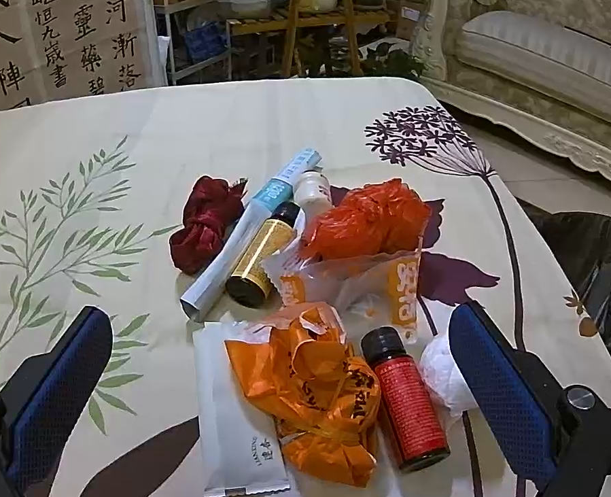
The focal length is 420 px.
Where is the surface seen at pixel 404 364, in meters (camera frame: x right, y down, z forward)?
(0.045, 0.053, 0.183)

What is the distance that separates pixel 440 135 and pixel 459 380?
0.874 ft

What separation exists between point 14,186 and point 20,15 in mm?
683

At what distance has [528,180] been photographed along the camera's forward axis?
4.529 feet

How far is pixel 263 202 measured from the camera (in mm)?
283

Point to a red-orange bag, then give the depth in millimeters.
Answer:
(369, 218), 215 millimeters

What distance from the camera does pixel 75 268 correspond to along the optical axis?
0.801 feet

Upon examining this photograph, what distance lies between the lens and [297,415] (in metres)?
0.164

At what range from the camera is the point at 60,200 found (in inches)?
11.53

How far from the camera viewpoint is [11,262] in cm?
24.2

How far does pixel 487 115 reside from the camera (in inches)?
58.79

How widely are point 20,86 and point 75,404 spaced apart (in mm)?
987

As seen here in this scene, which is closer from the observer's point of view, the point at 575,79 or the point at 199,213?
the point at 199,213

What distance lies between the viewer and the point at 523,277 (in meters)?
0.245

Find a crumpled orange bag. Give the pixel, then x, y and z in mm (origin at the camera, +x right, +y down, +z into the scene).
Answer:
(315, 398), at (5, 63, 167)

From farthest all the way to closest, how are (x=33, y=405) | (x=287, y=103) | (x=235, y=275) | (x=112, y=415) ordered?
(x=287, y=103), (x=235, y=275), (x=112, y=415), (x=33, y=405)

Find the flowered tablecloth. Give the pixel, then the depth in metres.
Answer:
(2, 174), 0.318 metres

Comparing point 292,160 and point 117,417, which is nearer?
point 117,417

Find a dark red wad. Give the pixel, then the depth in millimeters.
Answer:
(206, 225), 247 millimeters

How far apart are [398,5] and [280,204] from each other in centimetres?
261.8

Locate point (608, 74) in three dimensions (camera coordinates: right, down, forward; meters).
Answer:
(1.090, -0.563, 1.089)

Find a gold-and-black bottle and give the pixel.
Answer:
[260, 250]

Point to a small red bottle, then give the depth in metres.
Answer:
[406,402], 0.170 metres
